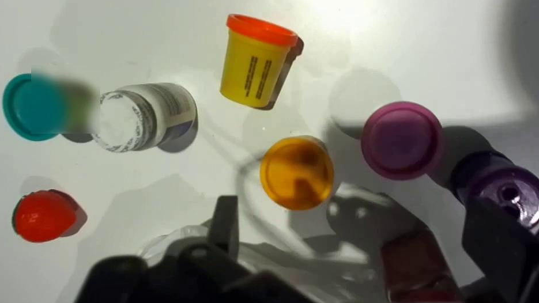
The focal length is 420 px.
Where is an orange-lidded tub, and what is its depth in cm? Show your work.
Location: (297, 173)
Edge pixels: (259, 173), (334, 173)
Size in the image = 334 − 259 = 75 px
Real size ≈ 5.1 cm
Distance from the camera = focal length × real size / size in the image = 420 × 5.1 / 75 = 28.6 cm
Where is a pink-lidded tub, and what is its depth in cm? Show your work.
Location: (402, 140)
Edge pixels: (360, 140), (442, 140)
Size in the image = 442 − 360 = 82 px
Real size ≈ 5.2 cm
Distance from the camera = focal length × real size / size in the image = 420 × 5.2 / 82 = 26.6 cm
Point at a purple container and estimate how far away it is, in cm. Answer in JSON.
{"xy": [513, 190], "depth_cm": 25.2}
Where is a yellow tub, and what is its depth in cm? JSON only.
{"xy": [255, 67], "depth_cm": 29.2}
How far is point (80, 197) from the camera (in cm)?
39.6
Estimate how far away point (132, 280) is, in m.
0.101
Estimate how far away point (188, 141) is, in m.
0.360
